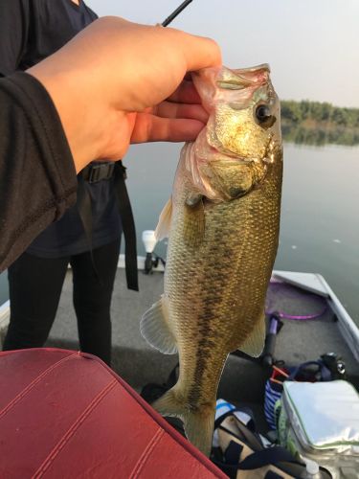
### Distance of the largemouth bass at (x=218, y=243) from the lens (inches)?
19.8 inches

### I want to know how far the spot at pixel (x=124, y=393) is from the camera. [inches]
19.1 inches

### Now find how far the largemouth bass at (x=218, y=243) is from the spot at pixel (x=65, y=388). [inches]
6.6 inches

